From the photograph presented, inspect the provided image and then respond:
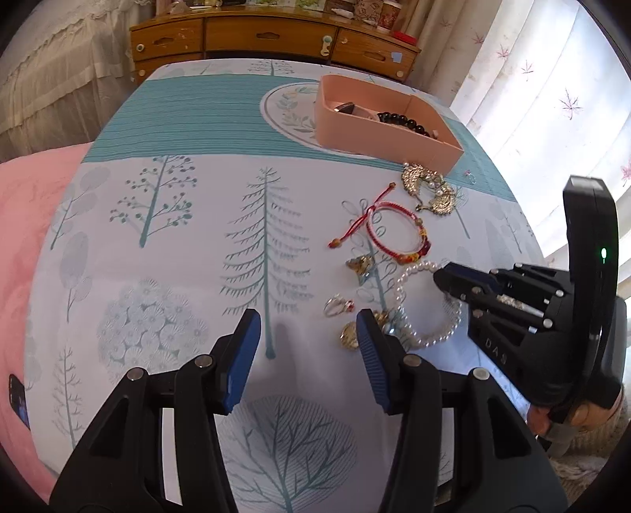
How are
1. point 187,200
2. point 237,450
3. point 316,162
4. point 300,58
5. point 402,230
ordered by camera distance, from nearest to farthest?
point 237,450 → point 187,200 → point 402,230 → point 316,162 → point 300,58

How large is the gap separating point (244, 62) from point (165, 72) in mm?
158

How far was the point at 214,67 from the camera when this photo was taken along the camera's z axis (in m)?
0.33

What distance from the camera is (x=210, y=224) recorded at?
172 millimetres

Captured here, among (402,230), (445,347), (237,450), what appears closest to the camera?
(237,450)

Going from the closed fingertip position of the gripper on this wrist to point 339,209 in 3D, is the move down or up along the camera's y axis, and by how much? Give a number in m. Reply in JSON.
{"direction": "up", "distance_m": 0.067}

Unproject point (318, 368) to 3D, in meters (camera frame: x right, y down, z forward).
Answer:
(0.005, 0.075, 0.137)

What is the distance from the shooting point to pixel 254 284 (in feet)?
0.51

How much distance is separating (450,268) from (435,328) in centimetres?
5.0

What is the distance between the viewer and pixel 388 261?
0.19 m

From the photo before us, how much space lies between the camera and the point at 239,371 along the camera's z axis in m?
0.08

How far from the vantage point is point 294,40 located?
2.096ft

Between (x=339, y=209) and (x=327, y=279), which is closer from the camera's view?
(x=327, y=279)

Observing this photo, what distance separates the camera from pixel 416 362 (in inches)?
2.59

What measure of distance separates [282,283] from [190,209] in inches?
3.74

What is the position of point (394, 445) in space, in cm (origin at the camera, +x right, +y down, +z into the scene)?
(5.8, 13.4, 11.5)

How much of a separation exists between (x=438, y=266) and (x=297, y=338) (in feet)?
0.45

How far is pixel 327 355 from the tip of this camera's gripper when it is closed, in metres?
0.04

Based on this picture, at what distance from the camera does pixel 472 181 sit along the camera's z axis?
0.28 m

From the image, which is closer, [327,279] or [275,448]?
[275,448]

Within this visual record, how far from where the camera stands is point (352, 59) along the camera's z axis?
710 mm

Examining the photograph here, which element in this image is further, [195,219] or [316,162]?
[316,162]

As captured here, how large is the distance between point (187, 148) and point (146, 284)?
0.470 feet

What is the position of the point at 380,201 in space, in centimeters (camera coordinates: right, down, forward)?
(6.7, -4.4, 21.7)

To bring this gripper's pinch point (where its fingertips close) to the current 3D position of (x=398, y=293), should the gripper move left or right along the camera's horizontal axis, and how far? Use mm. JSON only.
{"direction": "right", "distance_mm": 67}

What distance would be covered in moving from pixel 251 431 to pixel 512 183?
645 mm

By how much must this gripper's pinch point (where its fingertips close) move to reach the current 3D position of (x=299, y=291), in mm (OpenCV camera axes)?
(-6, -5, 30)
